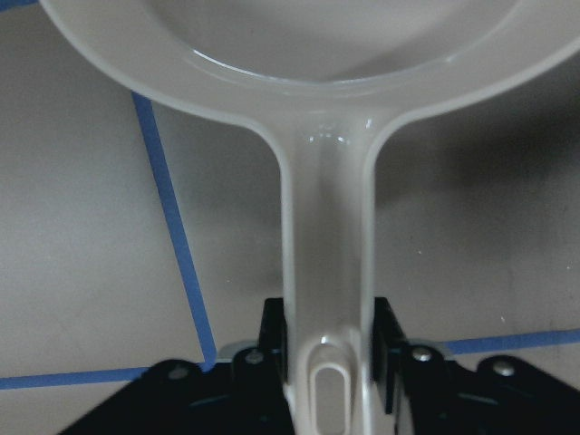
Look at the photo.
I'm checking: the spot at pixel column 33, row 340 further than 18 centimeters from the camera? Yes
